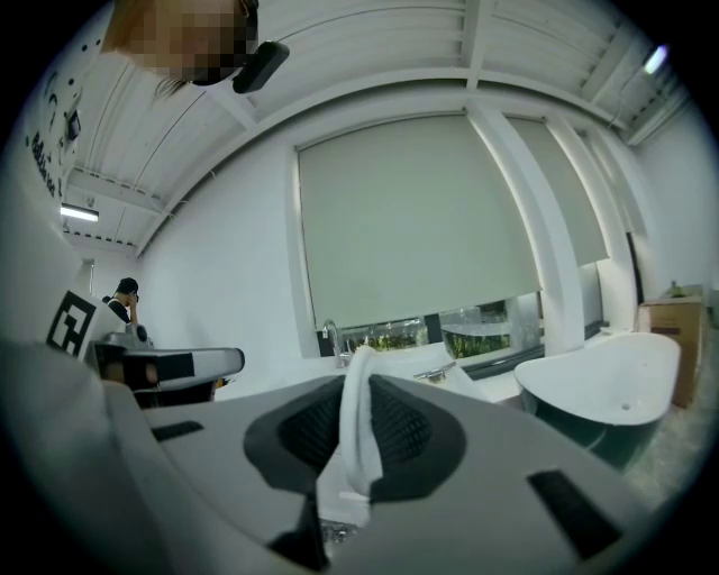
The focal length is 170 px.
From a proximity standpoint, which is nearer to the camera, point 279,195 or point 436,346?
point 436,346

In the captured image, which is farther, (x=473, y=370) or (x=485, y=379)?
(x=473, y=370)

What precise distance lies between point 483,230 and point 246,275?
5.138 feet

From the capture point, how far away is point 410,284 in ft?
3.219

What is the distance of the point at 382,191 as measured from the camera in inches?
40.69

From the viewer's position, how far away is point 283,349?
3.075 ft

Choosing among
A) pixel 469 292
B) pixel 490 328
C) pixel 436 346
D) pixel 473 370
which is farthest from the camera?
pixel 490 328

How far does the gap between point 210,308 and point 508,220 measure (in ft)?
7.405

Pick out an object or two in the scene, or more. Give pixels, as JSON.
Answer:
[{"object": "white folded cloth", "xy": [358, 440]}, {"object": "bathtub", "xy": [601, 388]}]

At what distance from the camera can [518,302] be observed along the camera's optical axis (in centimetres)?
106.7

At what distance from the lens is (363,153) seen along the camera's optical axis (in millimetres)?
1074

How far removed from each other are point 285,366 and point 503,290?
1403 mm

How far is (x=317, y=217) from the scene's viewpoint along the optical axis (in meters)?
1.132

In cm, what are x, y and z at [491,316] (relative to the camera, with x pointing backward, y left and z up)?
(-129.3, -117.3, -21.0)

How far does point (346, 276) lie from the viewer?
1.069 m

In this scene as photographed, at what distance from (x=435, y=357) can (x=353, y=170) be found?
131.8cm

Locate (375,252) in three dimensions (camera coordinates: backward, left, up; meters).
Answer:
(-1.033, -0.094, 0.252)

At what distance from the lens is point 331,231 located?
1102 mm
